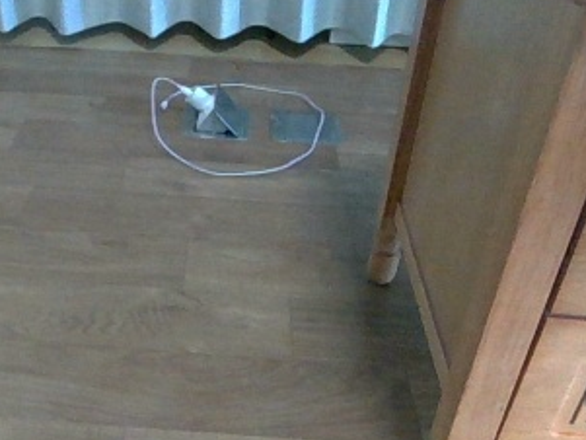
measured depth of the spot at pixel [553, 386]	620 mm.
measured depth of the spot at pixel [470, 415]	640 mm.
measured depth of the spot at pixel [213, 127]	1397 mm.
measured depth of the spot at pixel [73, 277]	989 mm.
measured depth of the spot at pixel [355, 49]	1798 mm.
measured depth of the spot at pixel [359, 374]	905 mm.
